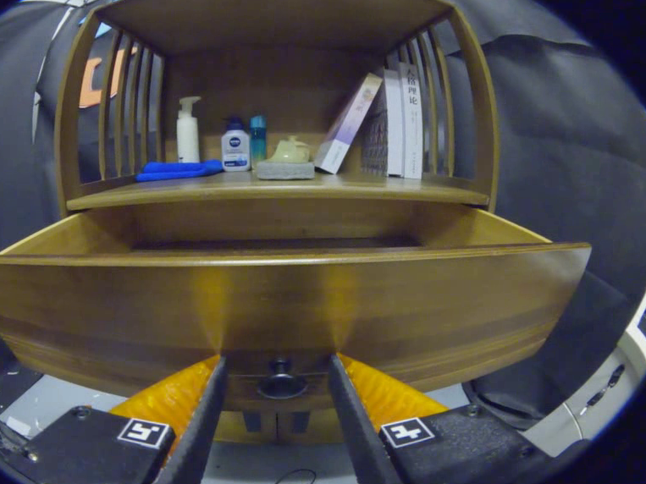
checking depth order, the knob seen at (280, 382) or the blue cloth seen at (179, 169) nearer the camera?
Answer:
knob
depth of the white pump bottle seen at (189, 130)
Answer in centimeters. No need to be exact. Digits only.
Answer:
46
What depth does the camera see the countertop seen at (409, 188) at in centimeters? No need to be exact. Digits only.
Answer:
31
